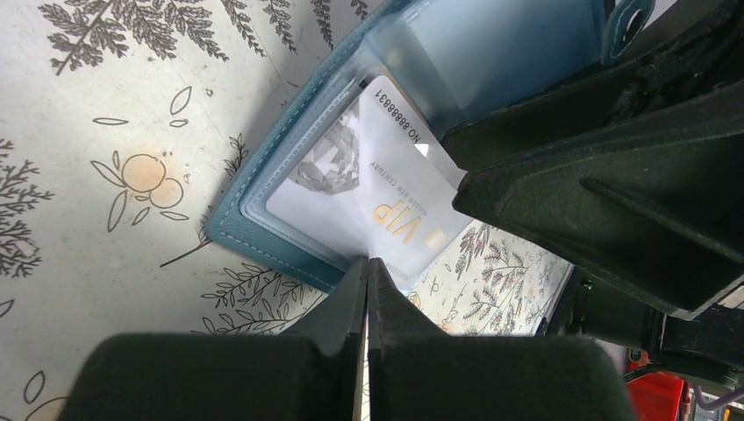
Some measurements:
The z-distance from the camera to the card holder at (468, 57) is 13.0 cm.
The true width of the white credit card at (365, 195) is 5.4 cm.
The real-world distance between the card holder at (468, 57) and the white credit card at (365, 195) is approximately 5.9 cm.
